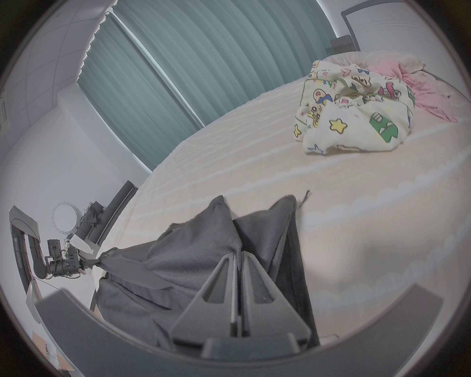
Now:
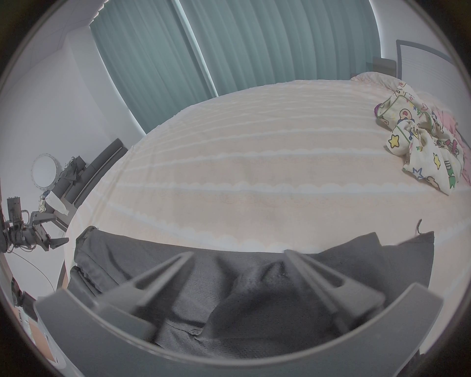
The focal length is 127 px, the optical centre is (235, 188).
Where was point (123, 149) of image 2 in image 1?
[134, 189]
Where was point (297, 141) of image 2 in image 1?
[228, 161]
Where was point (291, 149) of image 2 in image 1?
[221, 169]
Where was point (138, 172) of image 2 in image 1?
[144, 206]
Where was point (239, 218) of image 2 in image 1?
[183, 220]
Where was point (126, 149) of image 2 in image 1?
[136, 189]
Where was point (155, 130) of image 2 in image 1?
[156, 170]
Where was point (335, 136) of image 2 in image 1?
[255, 146]
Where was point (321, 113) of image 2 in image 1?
[258, 127]
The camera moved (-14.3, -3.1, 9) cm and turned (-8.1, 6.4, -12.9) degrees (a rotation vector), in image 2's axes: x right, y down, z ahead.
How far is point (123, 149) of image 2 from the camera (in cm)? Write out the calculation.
In image 1: (134, 189)
Lens distortion: too large to triangulate
Depth ≈ 157.3 cm
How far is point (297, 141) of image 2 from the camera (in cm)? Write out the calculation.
In image 1: (228, 161)
Lens distortion: too large to triangulate
Depth ≈ 20.7 cm
